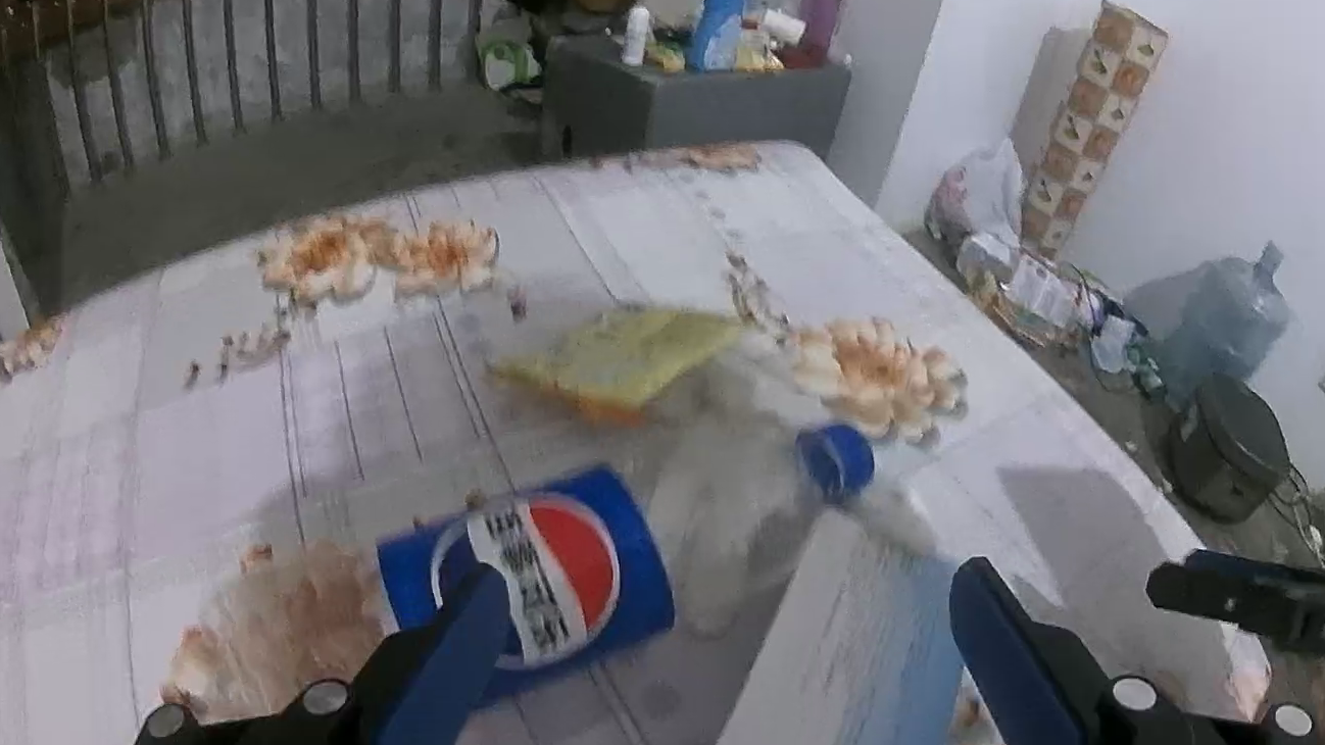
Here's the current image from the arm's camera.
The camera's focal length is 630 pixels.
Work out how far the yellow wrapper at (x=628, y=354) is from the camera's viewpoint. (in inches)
About 10.5 inches.

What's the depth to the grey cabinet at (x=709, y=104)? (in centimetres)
About 102.5 centimetres.

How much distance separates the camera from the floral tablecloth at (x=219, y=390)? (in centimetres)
About 24.8 centimetres.

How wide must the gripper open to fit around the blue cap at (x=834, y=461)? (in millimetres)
About 27 millimetres.

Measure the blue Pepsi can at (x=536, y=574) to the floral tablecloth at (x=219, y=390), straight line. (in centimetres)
About 24.0 centimetres.

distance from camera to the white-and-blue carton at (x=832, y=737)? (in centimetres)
About 17.4 centimetres.

